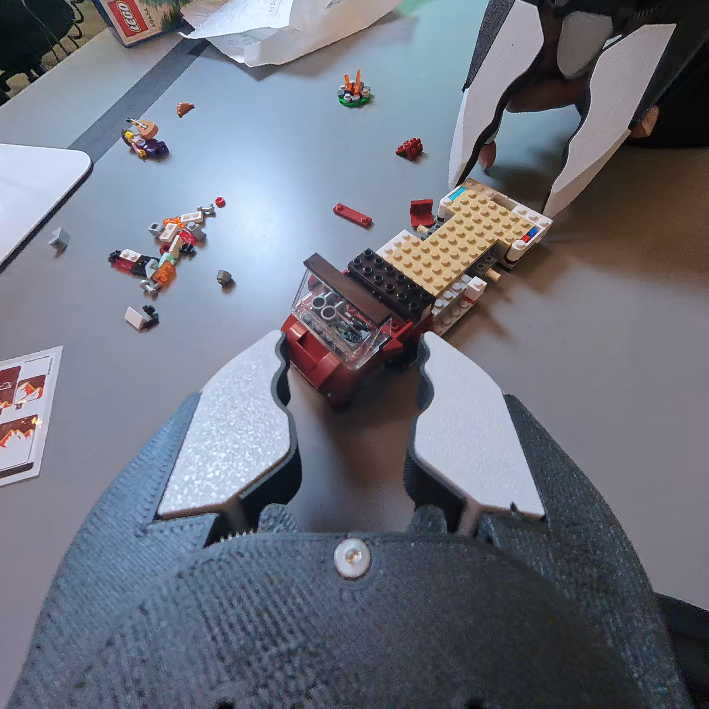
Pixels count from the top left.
Straight-line distance, the surface at (x=250, y=266) to the sticker sheet at (x=23, y=414)? Use centimeters. No need to be exact. Just the number. Answer: 16
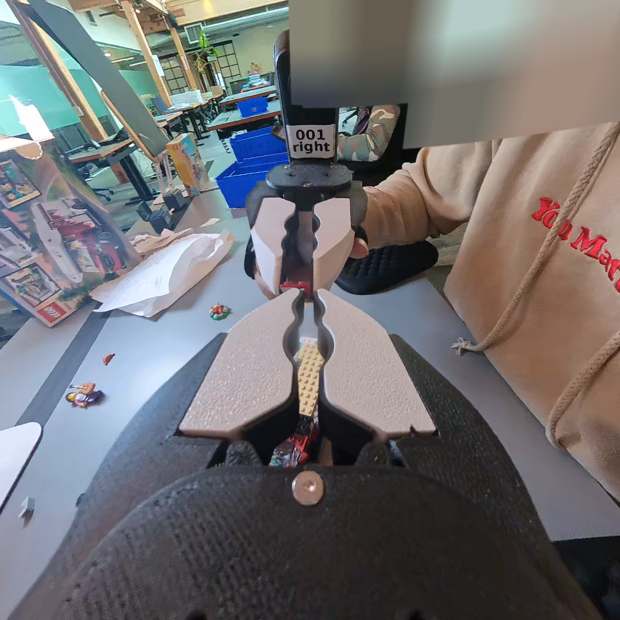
Straight-line distance, the surface at (x=400, y=366) to the crumpled paper bag at (x=161, y=272)? Use centimeters. No need to be exact. Just the number. Answer: 50
